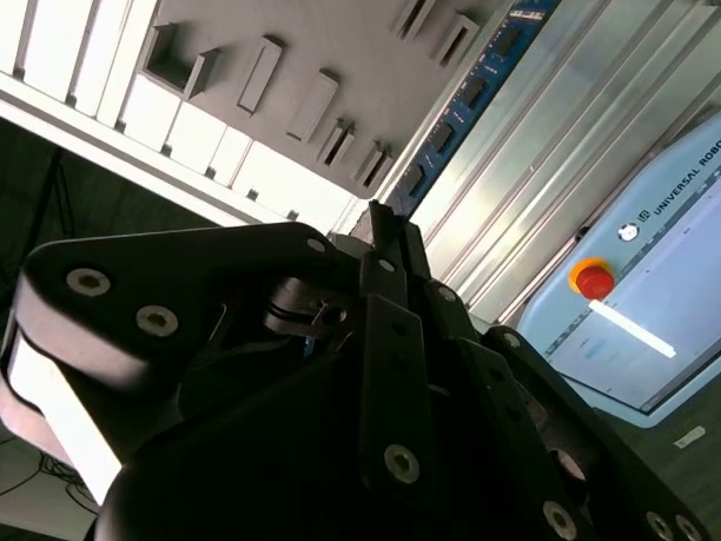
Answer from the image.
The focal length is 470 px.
1. depth of pixel (606, 233)
In m, please. Number only.
0.399
2. Work out how far pixel (606, 233) is from pixel (154, 121). In m, please. Number only.
0.390
3. For this image, determine the depth of pixel (25, 492). In m, please. Number only.
1.678
4. How far into the scene is pixel (487, 20), counting from the camera in m? Number only.
0.341
5. i need the depth for pixel (198, 33)
In m, please. Number only.
0.340
6. Pixel (695, 409) vs pixel (455, 182): is the first one nearer the camera?
no
